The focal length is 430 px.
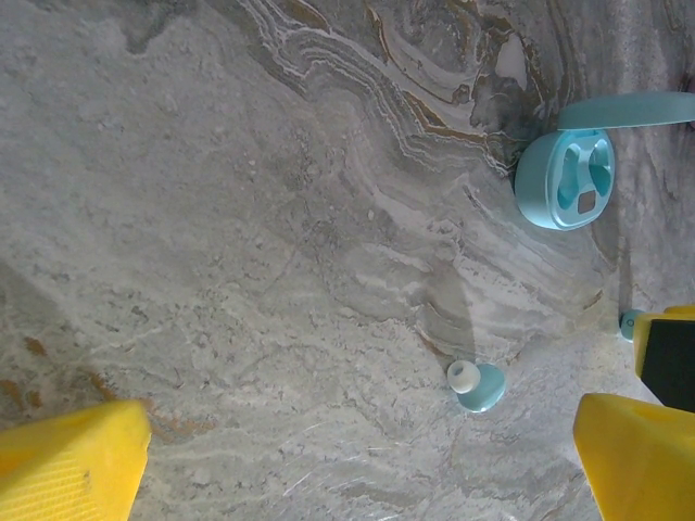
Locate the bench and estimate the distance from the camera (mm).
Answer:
(272,271), 113 mm

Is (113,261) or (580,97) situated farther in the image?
(580,97)

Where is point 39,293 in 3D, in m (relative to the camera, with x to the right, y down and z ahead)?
(-0.061, 0.006, 0.082)

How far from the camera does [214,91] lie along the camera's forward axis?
3.80 inches

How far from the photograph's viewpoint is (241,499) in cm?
11.8

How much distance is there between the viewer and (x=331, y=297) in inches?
4.98

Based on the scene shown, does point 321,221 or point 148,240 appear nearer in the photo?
point 148,240

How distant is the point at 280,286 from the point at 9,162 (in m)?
0.063

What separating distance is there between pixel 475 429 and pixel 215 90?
168 millimetres

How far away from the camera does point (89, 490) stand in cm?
7.5

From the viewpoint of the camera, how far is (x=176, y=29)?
0.090 metres

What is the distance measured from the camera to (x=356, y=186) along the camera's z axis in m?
0.126

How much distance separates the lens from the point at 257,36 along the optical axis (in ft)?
0.330

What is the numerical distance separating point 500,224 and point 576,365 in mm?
122

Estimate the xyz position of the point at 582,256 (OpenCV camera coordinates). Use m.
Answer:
(0.122, -0.002, 0.225)

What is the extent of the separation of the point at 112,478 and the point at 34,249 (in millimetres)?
47

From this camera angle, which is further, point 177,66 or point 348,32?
point 348,32

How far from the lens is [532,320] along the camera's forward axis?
0.203 m
